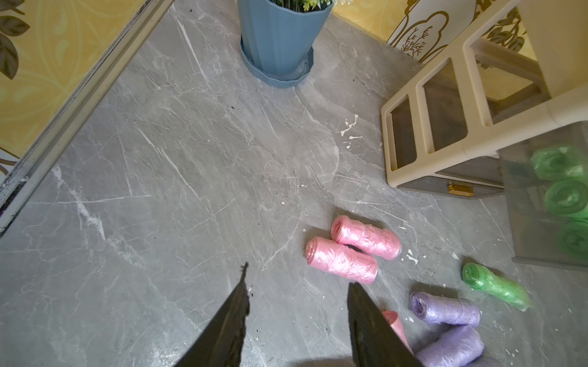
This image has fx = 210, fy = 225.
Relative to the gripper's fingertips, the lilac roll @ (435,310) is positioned 20.2 centimetres right, 20.5 centimetres down and 12.1 centimetres forward.
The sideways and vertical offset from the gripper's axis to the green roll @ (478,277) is 30.3 centimetres right and 20.3 centimetres down.
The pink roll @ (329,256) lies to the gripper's right.
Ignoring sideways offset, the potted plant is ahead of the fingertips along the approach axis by 25.1 centimetres.
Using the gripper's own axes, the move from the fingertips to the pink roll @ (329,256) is 4.5 centimetres right, 12.3 centimetres down and 13.8 centimetres forward.
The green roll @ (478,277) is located 40.4 centimetres from the end effector's fingertips.
